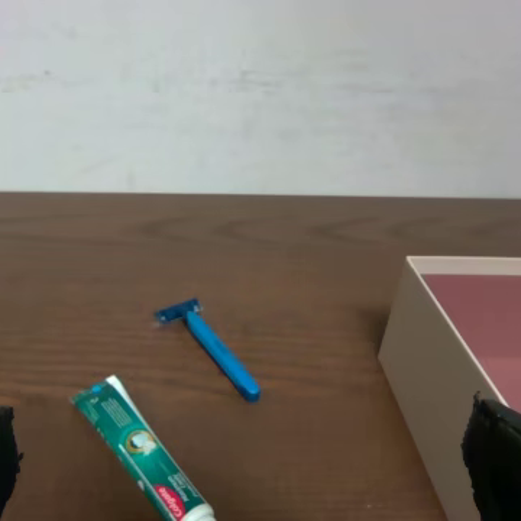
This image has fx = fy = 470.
Tell me whether the toothpaste tube at [104, 404] is left or right of the end effector.
Looks like left.
What's the along-axis gap between the gripper tips and the toothpaste tube at [104, 404]? In cm, please.
Approx. 15.7 cm.
